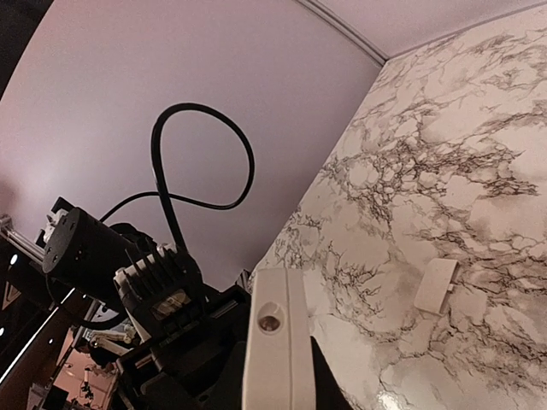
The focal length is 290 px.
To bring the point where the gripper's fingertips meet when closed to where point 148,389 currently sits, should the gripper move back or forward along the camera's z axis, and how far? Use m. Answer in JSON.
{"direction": "forward", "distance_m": 0.038}

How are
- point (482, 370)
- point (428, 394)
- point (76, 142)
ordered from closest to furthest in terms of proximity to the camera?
point (482, 370) → point (428, 394) → point (76, 142)

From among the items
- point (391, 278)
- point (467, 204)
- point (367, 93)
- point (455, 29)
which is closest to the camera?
point (467, 204)

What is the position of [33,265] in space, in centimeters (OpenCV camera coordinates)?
(-78.8, 21.1, 76.5)

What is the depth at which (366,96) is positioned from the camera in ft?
2.270

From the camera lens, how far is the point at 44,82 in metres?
0.608

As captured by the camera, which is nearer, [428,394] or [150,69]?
[428,394]

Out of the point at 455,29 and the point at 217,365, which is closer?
the point at 217,365

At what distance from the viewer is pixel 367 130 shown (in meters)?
0.589

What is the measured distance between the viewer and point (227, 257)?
0.784 metres

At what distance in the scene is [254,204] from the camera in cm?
76.7

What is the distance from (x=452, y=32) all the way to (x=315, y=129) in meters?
0.428

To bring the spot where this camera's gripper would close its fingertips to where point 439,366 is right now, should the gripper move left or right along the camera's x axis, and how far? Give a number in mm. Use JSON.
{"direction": "right", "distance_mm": 147}

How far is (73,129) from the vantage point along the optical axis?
2.138 feet

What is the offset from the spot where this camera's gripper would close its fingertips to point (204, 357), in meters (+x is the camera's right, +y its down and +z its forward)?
(-0.039, 0.040, 0.061)

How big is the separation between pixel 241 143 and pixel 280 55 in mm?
260

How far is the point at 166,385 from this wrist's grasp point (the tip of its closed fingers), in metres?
0.087

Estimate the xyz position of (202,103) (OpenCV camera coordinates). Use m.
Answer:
(-0.160, -0.249, 0.701)

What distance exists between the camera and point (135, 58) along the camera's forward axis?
647 mm

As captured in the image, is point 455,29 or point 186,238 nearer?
point 455,29

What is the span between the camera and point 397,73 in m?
0.599

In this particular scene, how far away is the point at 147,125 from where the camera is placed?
0.686 m

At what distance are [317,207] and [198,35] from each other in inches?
20.77

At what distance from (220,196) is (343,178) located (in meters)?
0.323

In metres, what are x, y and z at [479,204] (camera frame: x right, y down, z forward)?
(0.218, 0.002, 0.248)

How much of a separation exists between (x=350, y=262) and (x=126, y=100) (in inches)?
25.48

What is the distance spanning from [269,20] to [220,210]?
532 millimetres
